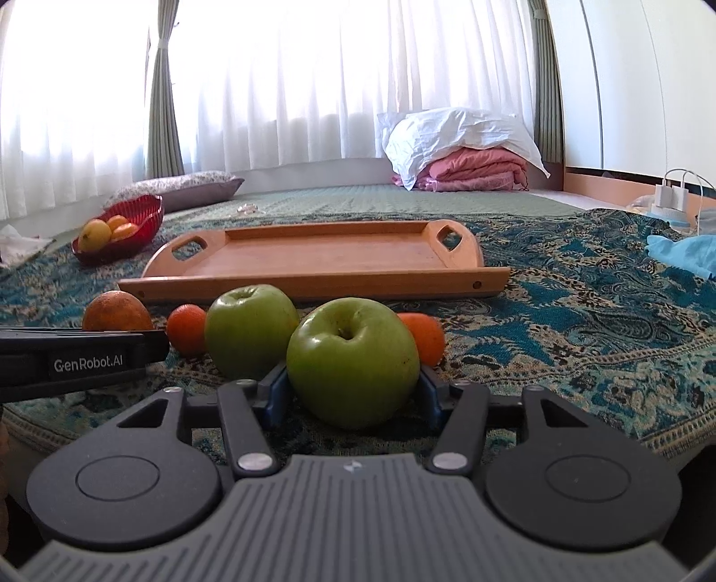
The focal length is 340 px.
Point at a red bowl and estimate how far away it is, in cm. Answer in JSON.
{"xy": [152, 217], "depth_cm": 53.2}
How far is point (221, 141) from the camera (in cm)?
169.5
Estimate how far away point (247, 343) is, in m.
0.17
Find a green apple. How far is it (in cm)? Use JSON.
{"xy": [351, 356], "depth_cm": 10.9}
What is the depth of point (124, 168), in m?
1.38
